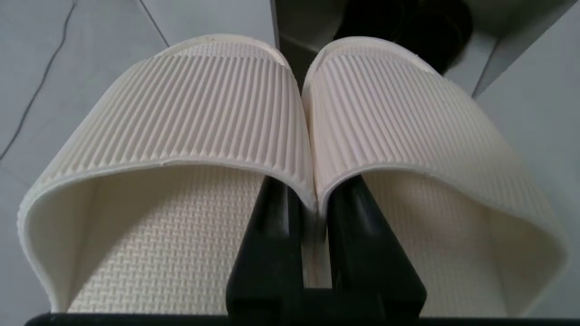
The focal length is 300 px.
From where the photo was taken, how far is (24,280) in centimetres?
73.1

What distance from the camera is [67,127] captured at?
863 mm

